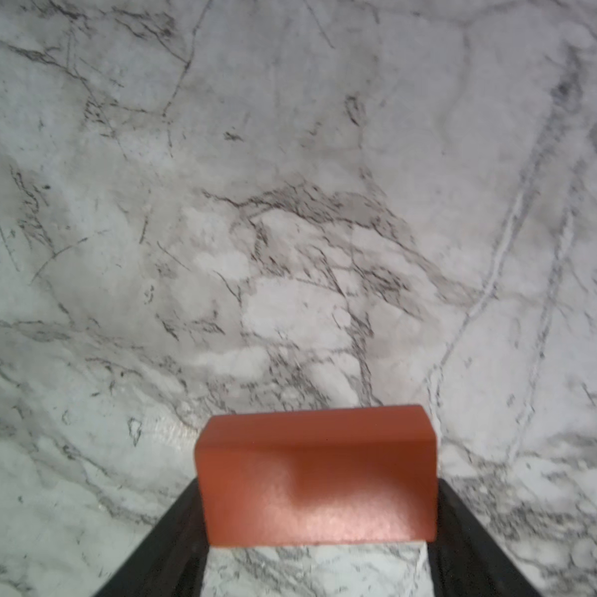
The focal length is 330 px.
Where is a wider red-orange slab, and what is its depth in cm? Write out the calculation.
Pixel: (311, 477)
Opposite edges: (198, 480), (436, 472)
Size in the image = √((436 − 198)² + (480 − 472)²) = 238 px
Physical size ≈ 5.9 cm
Distance from the camera = focal length × physical size ÷ size in the image = 330 × 5.9 ÷ 238 = 8.2 cm
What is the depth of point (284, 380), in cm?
18.5
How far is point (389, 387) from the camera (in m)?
0.19
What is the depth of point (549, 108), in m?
0.16
